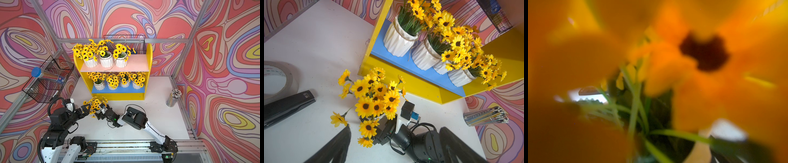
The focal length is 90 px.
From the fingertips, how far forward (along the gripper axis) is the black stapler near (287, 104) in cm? 9.7 cm
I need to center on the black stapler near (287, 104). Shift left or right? Left
